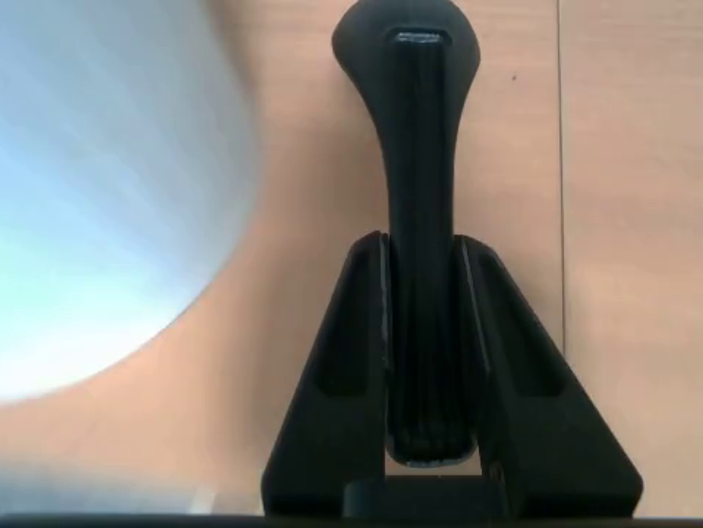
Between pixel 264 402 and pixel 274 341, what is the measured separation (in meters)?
0.024

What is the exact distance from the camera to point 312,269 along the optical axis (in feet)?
0.680

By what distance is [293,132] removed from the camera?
0.231 meters

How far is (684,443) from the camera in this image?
16.4 centimetres

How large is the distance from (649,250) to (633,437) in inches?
3.17

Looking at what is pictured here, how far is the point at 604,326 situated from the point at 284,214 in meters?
0.142

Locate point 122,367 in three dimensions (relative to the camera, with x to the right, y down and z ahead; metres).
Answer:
(-0.091, 0.041, 0.198)

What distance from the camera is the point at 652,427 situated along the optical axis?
0.546ft

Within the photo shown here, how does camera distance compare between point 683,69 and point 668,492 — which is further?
point 683,69

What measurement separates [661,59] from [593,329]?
168 mm

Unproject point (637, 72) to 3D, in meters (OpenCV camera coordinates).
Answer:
(0.154, -0.103, 0.246)

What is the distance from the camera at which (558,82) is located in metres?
0.249

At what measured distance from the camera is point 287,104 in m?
0.236

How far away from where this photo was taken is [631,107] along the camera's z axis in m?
0.236

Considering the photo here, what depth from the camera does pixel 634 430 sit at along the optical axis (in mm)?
166

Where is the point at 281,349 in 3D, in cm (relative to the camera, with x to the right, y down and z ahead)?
(-2.7, 3.4, 19.4)

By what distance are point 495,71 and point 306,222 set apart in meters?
0.137

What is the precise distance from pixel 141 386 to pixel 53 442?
0.130ft

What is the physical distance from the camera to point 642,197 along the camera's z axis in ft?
0.691

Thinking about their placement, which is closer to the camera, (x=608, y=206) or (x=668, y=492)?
(x=668, y=492)
